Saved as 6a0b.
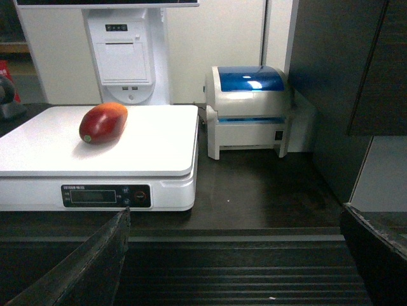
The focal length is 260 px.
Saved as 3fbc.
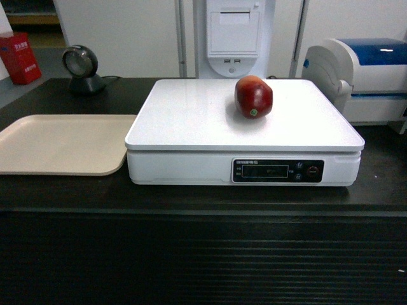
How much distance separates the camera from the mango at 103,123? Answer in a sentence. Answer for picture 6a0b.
The z-distance from the camera to the mango at 103,123 is 39.7 cm.
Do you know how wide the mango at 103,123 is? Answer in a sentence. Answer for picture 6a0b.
In reality, the mango at 103,123 is 6.9 cm wide.
